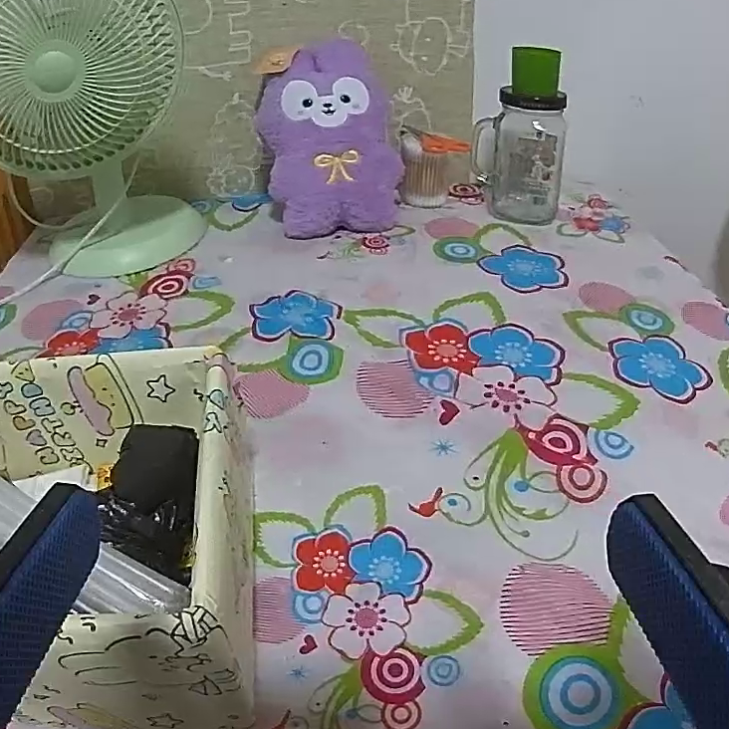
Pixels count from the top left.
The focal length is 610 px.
If a cloth were dragged sideways across the view toward the right, which would be the final one it met, the green lid or the green desk fan?
Answer: the green lid
In a photo editor, should I drag the green lid left or right to bring it horizontally closer to the purple plush toy?
Answer: left
If something is placed just left of the green desk fan in the picture, is it on the side of the green desk fan that faces the purple plush toy?
Answer: no
Which border of the frame, right or left, lies nearest the pale yellow fabric box seen at <66, 416>?
Answer: left
